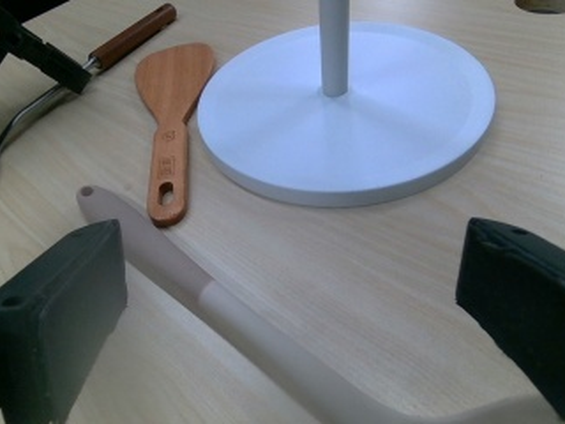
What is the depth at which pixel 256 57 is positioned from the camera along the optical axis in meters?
0.323

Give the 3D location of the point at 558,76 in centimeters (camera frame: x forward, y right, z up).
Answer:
(27.5, 18.9, 9.3)

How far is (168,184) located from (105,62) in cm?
20.1

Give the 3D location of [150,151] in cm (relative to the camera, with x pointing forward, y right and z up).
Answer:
(27.5, -9.7, 4.5)

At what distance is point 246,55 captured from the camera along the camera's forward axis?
32.7 cm

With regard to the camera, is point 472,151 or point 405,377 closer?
point 405,377

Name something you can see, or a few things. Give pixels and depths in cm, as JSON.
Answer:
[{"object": "spatula", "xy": [175, 106], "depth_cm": 29.8}]

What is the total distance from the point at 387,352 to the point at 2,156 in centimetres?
31.7

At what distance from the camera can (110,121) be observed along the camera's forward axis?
306 mm

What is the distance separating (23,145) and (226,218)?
202 mm

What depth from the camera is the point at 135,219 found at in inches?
8.84

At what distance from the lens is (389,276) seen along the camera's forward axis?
190 mm

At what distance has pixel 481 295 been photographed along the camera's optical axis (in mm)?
91

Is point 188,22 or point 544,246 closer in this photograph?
point 544,246

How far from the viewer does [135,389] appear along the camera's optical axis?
166 mm

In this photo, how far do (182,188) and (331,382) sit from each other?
0.139 metres

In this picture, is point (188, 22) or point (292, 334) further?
point (188, 22)

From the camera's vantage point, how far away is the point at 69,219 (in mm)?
239
